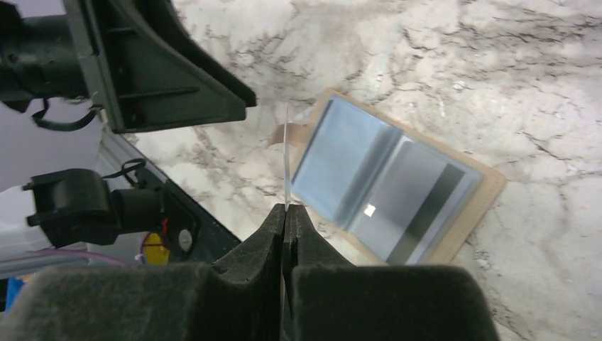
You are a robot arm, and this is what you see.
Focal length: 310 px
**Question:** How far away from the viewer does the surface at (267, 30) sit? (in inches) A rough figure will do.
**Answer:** 13

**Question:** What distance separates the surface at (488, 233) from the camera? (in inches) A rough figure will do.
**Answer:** 8

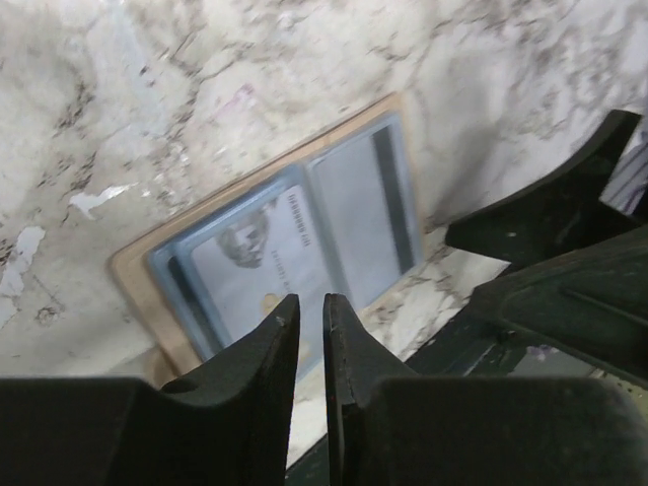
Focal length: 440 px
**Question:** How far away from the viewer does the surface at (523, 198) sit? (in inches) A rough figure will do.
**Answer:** 10

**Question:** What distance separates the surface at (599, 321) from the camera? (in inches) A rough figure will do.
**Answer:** 7

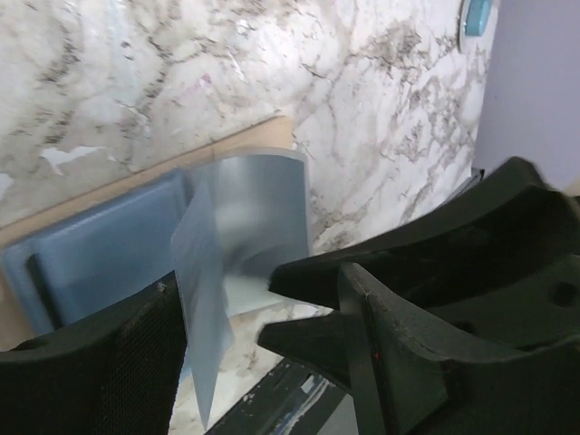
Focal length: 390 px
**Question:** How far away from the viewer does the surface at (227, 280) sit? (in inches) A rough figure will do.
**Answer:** 8

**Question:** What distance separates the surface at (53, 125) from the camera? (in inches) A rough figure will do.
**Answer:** 5

